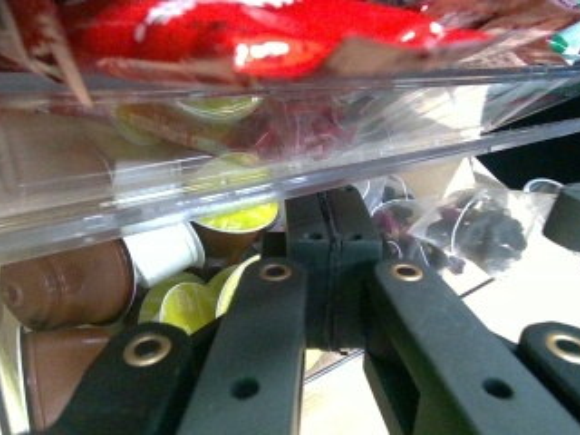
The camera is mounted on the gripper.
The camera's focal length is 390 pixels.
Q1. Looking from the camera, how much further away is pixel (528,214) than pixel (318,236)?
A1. 7.6 cm

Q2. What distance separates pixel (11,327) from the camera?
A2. 13.3 cm

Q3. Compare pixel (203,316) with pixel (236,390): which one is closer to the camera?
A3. Pixel (236,390)

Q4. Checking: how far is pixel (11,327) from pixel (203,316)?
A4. 6.9 cm

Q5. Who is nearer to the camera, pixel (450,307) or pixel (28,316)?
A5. Pixel (450,307)

